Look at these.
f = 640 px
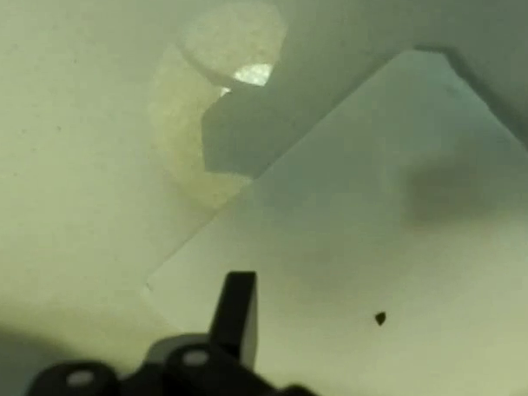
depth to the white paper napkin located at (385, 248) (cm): 20
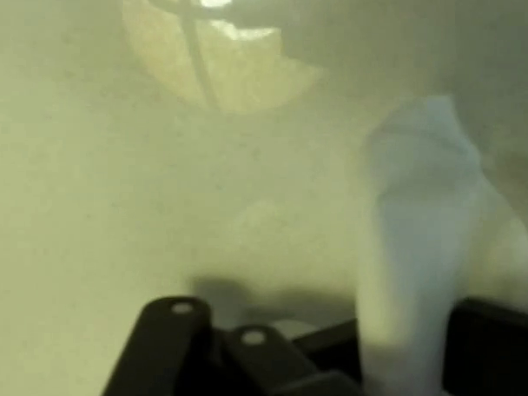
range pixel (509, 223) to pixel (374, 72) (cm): 4
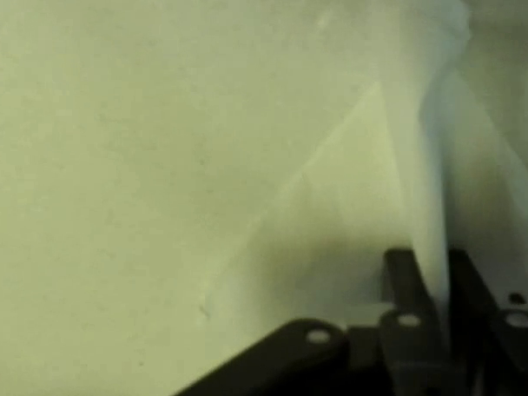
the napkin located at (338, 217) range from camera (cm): 16
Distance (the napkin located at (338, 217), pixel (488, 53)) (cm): 5
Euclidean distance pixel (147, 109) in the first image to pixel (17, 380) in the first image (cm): 11
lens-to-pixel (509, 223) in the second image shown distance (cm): 13
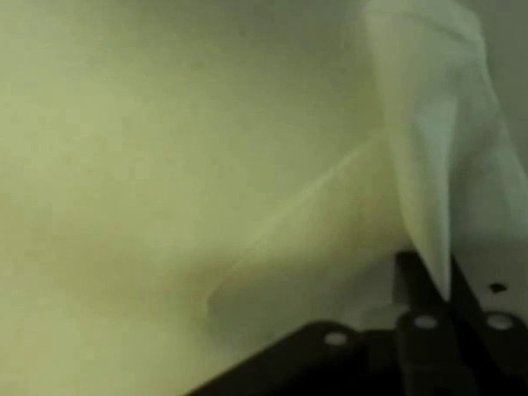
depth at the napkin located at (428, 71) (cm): 13
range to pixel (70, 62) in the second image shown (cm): 14
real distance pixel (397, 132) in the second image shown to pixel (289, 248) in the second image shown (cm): 3
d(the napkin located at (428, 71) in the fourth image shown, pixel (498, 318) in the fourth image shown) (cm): 5
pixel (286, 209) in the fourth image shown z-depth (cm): 15
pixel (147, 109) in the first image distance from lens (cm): 19
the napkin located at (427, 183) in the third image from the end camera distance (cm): 13
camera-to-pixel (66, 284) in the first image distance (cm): 21
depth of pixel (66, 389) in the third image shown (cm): 19
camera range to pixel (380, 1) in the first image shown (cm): 18
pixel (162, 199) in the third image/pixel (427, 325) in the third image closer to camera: pixel (427, 325) in the third image
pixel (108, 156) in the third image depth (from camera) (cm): 16
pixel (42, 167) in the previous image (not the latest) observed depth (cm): 16
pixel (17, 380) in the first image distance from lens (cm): 23
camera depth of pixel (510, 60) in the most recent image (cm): 14
